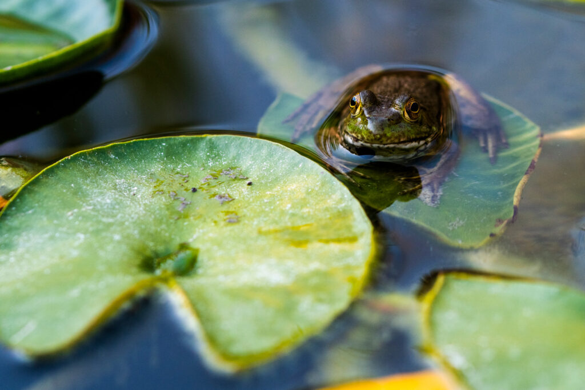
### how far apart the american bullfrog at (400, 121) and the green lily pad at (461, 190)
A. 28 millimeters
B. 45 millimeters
B. 45 millimeters

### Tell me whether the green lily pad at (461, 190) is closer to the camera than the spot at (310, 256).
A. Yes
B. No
B. No

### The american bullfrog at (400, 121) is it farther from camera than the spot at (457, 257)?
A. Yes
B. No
A. Yes

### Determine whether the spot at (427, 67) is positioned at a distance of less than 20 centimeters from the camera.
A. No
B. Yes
A. No

